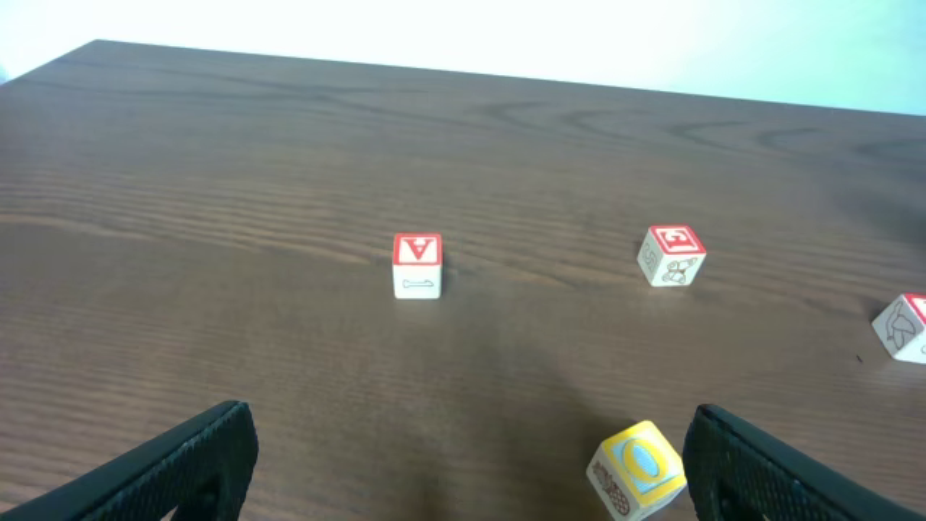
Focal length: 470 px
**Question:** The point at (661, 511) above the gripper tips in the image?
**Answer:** No.

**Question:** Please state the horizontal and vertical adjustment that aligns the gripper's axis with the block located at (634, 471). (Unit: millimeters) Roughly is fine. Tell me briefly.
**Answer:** You'd move 73 millimeters to the right and 98 millimeters down.

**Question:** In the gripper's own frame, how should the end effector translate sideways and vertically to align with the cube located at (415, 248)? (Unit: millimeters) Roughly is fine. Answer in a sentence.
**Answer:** The gripper should go 32 millimeters to the left and 51 millimeters down.

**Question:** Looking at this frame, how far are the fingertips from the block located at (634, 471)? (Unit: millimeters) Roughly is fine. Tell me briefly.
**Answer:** Roughly 141 millimeters.

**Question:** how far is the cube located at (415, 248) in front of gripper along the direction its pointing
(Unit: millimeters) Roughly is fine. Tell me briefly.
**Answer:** 200 millimeters along the approach axis.

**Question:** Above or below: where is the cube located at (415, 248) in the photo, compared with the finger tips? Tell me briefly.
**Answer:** The cube located at (415, 248) appears above the finger tips in the photo.

